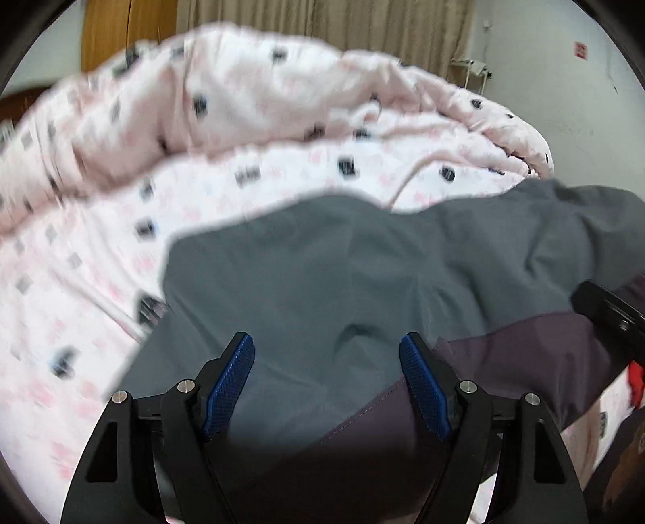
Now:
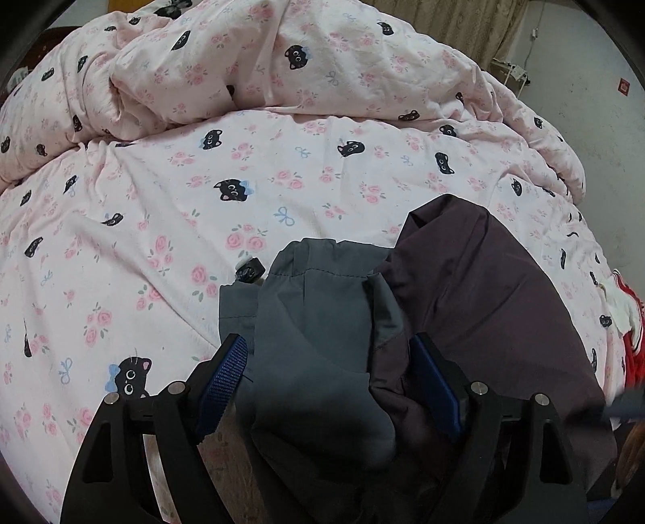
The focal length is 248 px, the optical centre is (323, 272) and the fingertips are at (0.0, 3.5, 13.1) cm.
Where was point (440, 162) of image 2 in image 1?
[343, 167]
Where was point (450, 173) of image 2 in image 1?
[353, 176]
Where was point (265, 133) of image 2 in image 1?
[183, 176]
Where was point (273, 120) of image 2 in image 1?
[190, 162]
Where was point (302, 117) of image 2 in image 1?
[215, 153]
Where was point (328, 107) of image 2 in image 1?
[234, 140]
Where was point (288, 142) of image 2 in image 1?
[199, 181]
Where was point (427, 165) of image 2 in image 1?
[326, 173]
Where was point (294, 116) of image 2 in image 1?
[208, 154]
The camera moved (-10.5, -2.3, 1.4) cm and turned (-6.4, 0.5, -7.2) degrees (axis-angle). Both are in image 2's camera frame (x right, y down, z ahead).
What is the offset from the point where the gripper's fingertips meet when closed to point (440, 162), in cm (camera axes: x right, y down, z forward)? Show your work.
Match in image 1: (343, 167)
Lens distortion: too large to triangulate
Depth by eye ≈ 26.3 cm
Right of the camera ≈ 14.6 cm
Down from the camera ≈ -13.8 cm
Offset = (right, down, depth) − fingertips = (14.6, -13.8, 26.3) − (0.0, 3.5, 13.1) = (14.6, -17.3, 13.2) cm
Would closing now pinch that exact spot? no
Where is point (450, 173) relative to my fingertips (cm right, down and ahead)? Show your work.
Match in image 1: (353, 176)
Lens distortion: too large to triangulate
Depth by eye ≈ 25.9 cm
Right of the camera ≈ 15.6 cm
Down from the camera ≈ -12.2 cm
Offset = (right, down, depth) − fingertips = (15.6, -12.2, 25.9) − (0.0, 3.5, 13.1) = (15.6, -15.7, 12.8) cm
Would closing now pinch that exact spot? no
